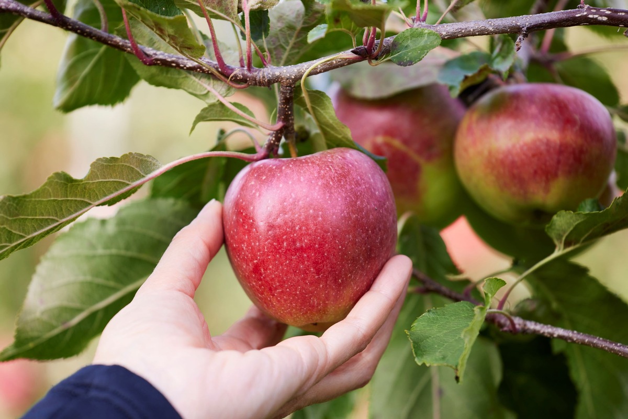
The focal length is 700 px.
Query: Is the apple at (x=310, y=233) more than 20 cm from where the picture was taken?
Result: Yep
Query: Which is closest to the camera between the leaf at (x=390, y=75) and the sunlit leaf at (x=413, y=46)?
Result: The sunlit leaf
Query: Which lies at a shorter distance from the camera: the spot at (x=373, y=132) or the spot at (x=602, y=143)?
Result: The spot at (x=602, y=143)
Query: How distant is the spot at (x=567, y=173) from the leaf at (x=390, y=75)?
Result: 11.6 cm
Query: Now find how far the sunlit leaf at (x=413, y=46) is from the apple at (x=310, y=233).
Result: 8.9 cm
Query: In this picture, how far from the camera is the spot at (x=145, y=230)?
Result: 39.9 cm
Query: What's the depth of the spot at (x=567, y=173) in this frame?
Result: 36.3 cm
